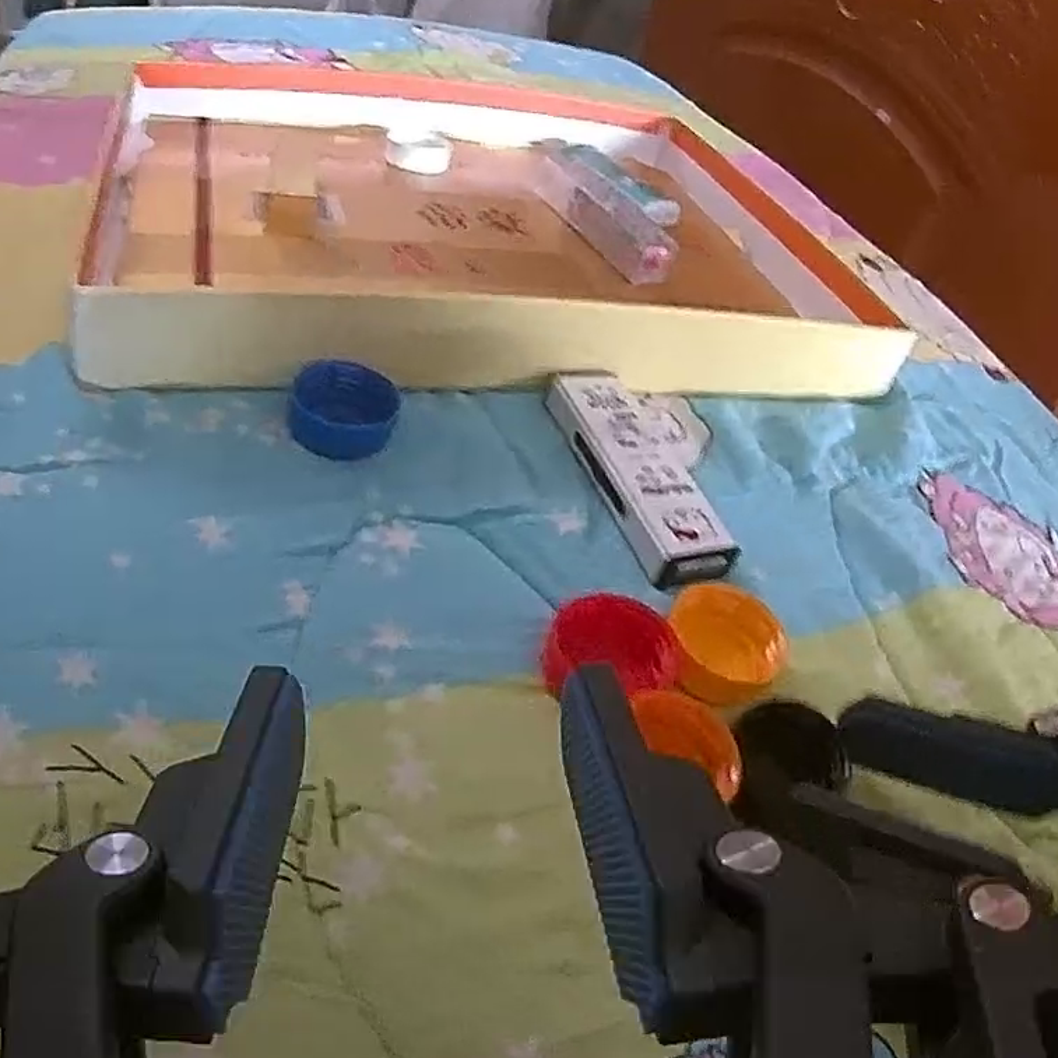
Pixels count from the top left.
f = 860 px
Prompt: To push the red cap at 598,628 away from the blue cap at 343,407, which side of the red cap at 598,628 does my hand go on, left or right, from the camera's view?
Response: Left

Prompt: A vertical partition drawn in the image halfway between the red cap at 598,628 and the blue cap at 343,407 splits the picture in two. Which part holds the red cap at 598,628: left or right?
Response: Right

